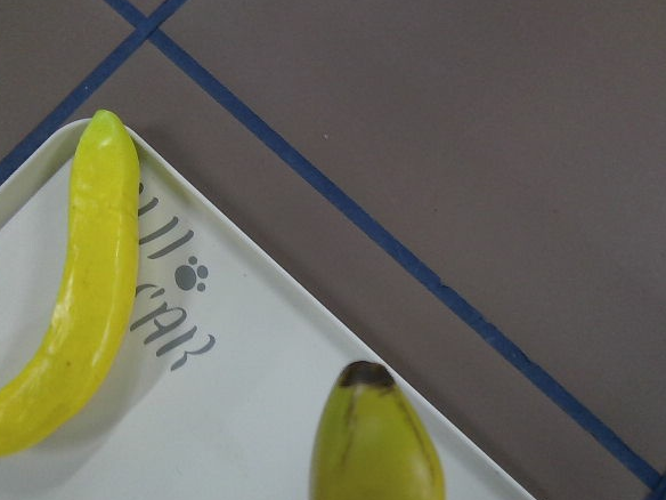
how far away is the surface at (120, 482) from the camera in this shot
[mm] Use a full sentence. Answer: The surface at (120, 482) sits 288 mm from the camera.
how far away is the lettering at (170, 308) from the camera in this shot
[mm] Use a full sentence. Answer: The lettering at (170, 308) sits 301 mm from the camera.
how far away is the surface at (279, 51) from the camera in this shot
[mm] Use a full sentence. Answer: The surface at (279, 51) sits 325 mm from the camera.
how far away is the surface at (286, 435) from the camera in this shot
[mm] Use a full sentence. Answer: The surface at (286, 435) sits 294 mm from the camera.
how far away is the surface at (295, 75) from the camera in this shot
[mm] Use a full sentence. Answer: The surface at (295, 75) sits 323 mm from the camera.
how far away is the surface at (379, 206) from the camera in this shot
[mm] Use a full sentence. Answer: The surface at (379, 206) sits 314 mm from the camera.
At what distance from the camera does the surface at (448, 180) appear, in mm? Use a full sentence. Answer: In this image, the depth of the surface at (448, 180) is roughly 317 mm.
